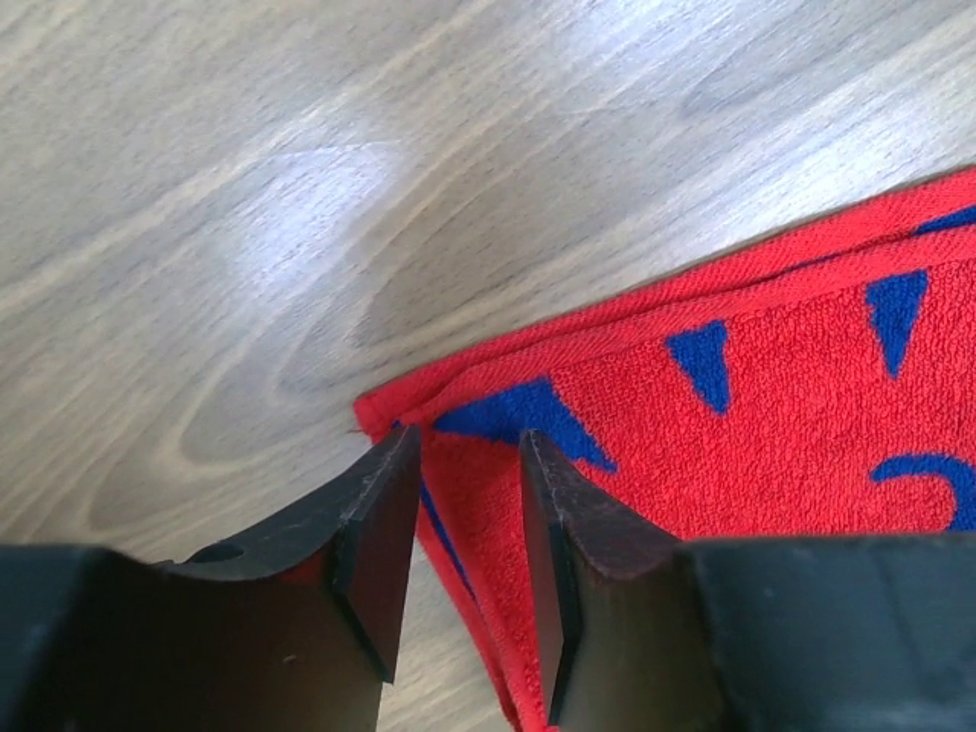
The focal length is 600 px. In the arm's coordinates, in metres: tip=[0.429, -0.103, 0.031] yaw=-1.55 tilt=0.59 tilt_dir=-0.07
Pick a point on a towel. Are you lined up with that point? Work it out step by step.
Towel: at (781, 388)
Spot straight below the gripper: (468, 426)
Gap right in the image ≈ 0.084 m
Gap up in the image ≈ 0.007 m
Image right, in the arm's axes = (cos(yaw), sin(yaw)) = (cos(-1.55), sin(-1.55)) = (0.021, -1.000)
Image up, in the arm's axes = (-sin(yaw), cos(yaw)) = (1.000, 0.021)
Move = gap right * image right + gap up * image up = 0.084 * (0.021, -1.000) + 0.007 * (1.000, 0.021) = (0.009, -0.084) m
Goal = tip + move = (0.429, -0.103) + (0.009, -0.084) = (0.438, -0.187) m
Distance to move = sqrt(0.009^2 + (-0.084)^2) = 0.084 m
Lined up (within 0.02 m)? 0.084 >= 0.02, so no
